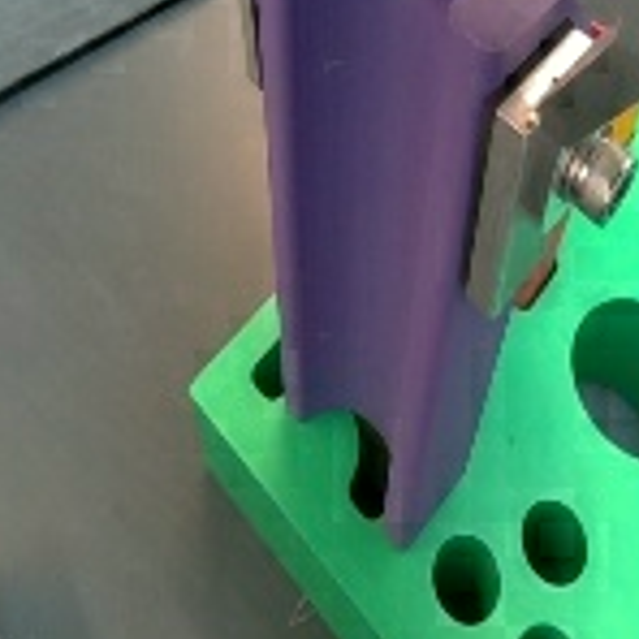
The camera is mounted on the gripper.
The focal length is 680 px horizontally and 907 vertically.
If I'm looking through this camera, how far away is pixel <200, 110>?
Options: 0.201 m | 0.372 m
0.372 m

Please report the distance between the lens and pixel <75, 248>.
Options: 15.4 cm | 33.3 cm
33.3 cm

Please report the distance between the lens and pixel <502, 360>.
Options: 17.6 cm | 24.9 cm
24.9 cm

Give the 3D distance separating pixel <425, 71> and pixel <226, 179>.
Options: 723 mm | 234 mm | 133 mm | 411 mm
234 mm

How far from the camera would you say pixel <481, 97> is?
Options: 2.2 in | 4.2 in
4.2 in

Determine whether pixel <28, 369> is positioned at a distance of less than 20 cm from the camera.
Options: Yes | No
No

